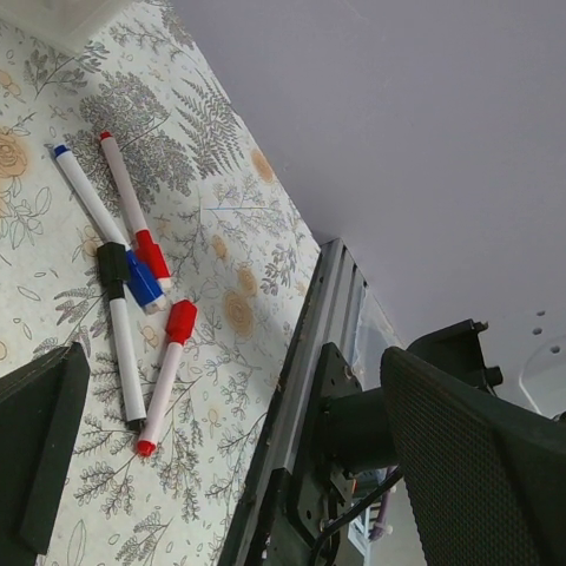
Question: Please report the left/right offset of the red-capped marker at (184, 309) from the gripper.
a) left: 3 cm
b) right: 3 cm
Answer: a

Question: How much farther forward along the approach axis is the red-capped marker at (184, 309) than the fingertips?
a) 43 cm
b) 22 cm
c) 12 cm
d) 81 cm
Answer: c

